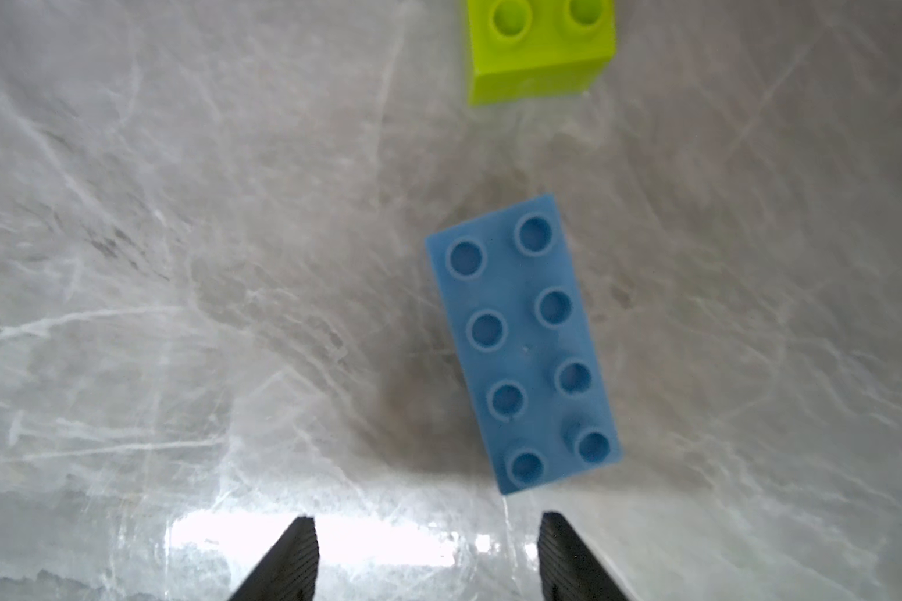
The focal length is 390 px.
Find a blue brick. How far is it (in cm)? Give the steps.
Pixel: (502, 268)
Edge pixels: (487, 214), (564, 477)
Span in pixels = √((564 − 487)² + (477 − 214)²) = 274 px
Physical span ≈ 6.1 cm
Depth = focal length × physical span ÷ span in pixels = 390 × 6.1 ÷ 274 = 8.7 cm
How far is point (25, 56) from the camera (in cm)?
10.8
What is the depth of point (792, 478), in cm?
11.6
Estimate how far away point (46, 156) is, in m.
0.11
